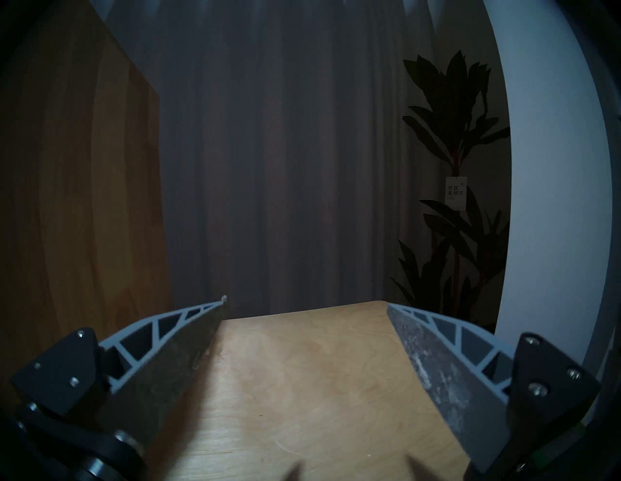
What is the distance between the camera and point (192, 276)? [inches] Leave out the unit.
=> 35.3
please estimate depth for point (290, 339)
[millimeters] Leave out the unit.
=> 356
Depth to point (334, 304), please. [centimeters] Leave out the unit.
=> 105.8
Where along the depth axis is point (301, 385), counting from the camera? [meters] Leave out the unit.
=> 0.258
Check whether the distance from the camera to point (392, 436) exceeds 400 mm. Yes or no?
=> no
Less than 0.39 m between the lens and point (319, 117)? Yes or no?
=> no
